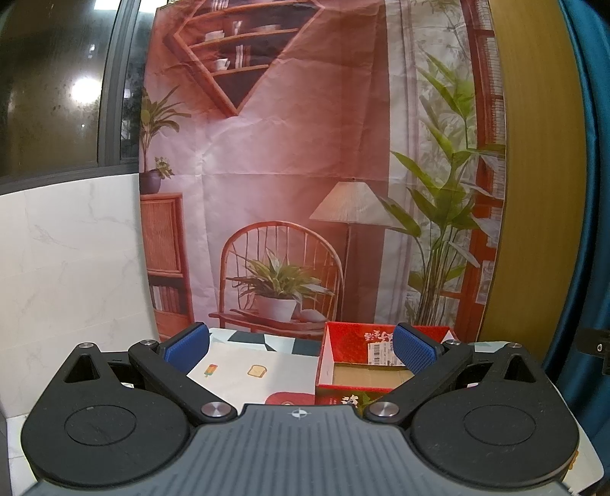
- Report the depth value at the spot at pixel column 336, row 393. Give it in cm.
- Depth: 42.9 centimetres.
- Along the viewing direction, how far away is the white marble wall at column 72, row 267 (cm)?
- About 85.5 centimetres.
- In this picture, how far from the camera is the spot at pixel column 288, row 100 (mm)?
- Somewhere near 718 millimetres.
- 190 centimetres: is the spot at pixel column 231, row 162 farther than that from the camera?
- no
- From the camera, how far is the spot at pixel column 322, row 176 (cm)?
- Roughly 76.8 centimetres from the viewpoint.
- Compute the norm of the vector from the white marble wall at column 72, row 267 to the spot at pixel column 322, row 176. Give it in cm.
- 100.5 centimetres
